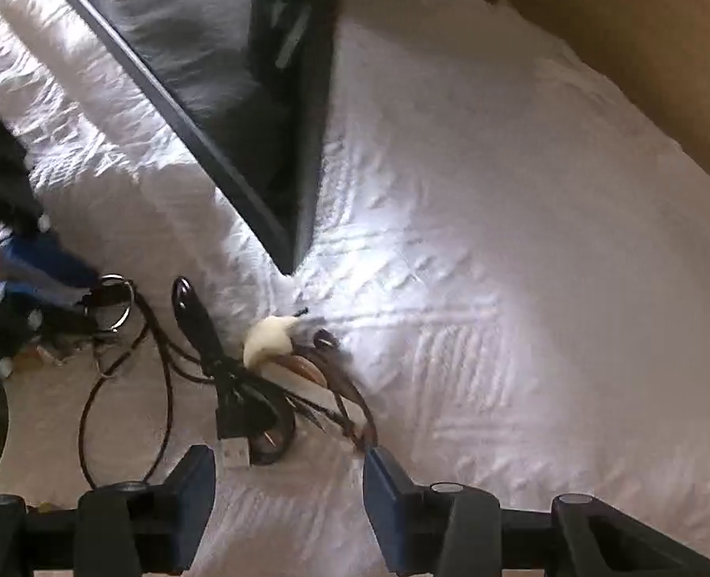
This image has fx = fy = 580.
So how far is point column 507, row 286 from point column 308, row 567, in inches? 5 inches
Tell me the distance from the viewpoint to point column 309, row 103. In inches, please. 5 inches
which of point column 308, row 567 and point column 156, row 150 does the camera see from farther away Point column 156, row 150
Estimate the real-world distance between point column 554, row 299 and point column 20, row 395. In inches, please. 9 inches
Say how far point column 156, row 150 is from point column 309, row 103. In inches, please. 7 inches
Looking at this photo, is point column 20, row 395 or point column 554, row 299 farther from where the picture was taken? Point column 20, row 395
